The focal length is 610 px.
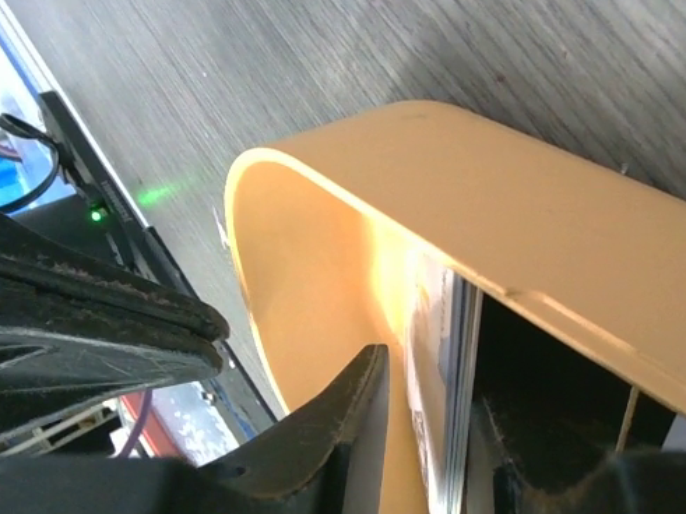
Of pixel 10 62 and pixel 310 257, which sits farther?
pixel 10 62

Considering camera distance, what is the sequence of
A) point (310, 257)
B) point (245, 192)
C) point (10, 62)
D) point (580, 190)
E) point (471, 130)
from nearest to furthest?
point (580, 190) < point (471, 130) < point (245, 192) < point (310, 257) < point (10, 62)

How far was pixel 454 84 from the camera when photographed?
4.90 inches

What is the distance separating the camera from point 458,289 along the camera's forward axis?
109 millimetres

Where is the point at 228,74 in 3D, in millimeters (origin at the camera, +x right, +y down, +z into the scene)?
(-37, -61, 213)

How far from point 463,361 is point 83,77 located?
0.334m

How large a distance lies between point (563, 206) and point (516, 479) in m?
0.040

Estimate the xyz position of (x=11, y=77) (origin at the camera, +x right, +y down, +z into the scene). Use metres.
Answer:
(-0.269, -0.147, 0.549)

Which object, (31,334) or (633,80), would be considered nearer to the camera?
(633,80)

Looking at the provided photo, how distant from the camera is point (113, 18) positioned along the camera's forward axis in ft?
0.937

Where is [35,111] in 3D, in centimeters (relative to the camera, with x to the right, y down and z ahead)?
(-23.8, -11.4, 51.9)

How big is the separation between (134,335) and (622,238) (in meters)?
0.108

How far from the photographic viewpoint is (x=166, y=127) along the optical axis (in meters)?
0.290

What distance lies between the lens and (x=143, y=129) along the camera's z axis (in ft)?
1.054

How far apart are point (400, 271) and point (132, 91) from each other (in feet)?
0.678

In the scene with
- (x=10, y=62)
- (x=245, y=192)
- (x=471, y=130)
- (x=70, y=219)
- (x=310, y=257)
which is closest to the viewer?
(x=471, y=130)

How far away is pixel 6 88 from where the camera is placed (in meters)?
0.593

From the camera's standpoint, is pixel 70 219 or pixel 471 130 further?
pixel 70 219

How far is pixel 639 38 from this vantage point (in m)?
0.087

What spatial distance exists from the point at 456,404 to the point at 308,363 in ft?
0.201

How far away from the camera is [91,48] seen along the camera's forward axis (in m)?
0.334

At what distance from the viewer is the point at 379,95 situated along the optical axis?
148 mm
